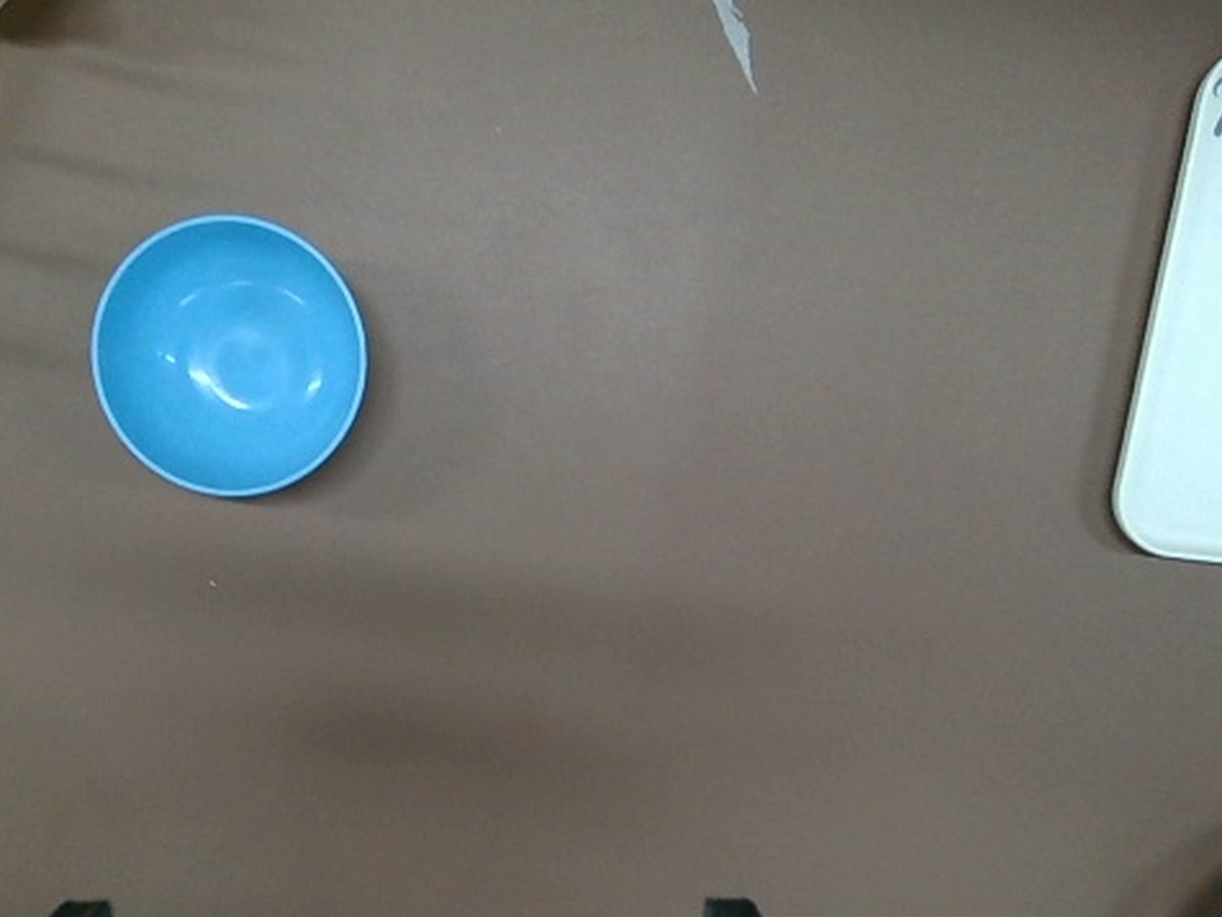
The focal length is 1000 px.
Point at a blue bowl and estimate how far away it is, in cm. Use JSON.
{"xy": [229, 332], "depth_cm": 51.7}
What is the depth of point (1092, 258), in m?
0.513
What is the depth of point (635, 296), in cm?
52.1
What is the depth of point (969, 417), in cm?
52.6
